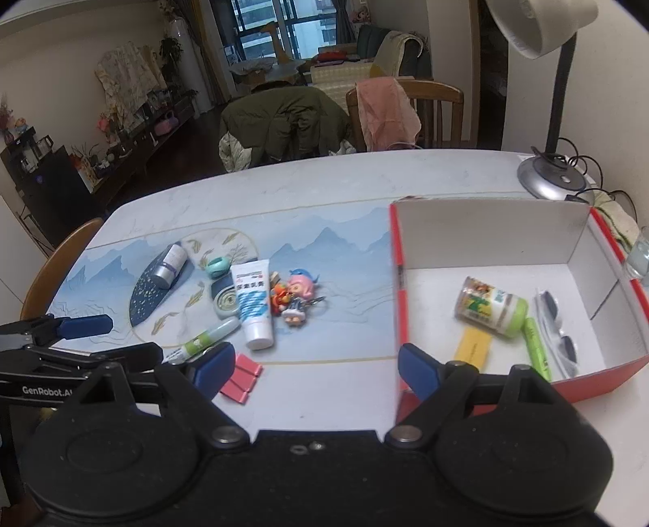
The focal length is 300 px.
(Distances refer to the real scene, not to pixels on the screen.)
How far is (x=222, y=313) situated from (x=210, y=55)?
488.6cm

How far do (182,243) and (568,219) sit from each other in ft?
2.046

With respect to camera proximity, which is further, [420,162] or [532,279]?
[420,162]

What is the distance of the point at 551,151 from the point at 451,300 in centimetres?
43.1

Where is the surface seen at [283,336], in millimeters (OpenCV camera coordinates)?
(-43, 71, 358)

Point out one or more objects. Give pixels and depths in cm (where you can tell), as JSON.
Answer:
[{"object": "yellow pack", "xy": [473, 345], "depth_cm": 26.6}, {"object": "red box", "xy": [398, 284], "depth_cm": 25.5}, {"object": "drinking glass", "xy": [639, 260]}, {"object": "green-capped bottle", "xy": [493, 306], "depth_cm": 27.9}, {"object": "wooden chair", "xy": [61, 260], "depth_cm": 60.6}, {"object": "green marker", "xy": [538, 348], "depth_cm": 25.8}]

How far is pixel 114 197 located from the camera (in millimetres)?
2474

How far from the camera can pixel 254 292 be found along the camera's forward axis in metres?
0.365

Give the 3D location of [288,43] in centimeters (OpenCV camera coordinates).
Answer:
(-45.8, -354.9, 357.0)

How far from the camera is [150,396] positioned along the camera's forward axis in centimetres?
7.8

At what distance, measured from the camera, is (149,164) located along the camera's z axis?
303.2cm

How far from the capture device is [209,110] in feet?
13.094

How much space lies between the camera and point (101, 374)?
0.074 meters

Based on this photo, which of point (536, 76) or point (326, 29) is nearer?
point (536, 76)

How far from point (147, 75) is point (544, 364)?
14.617ft

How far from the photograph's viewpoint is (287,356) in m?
0.339

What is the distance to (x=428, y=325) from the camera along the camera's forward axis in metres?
0.327

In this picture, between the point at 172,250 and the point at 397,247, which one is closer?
the point at 397,247
